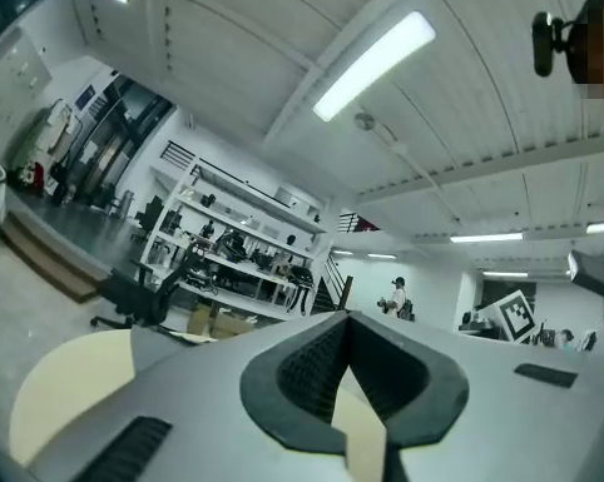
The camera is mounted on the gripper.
foreground pick, the surface at 501,153 vs the surface at 357,63:
surface at 357,63
farther target (the surface at 227,249, the surface at 207,311):
surface at 227,249
camera range to the surface at 262,107 (meters):
2.17
Euclidean distance the surface at 207,311 to the surface at 501,153 (meters):
3.41
the surface at 227,249–the surface at 262,107 distance (meters):
1.85
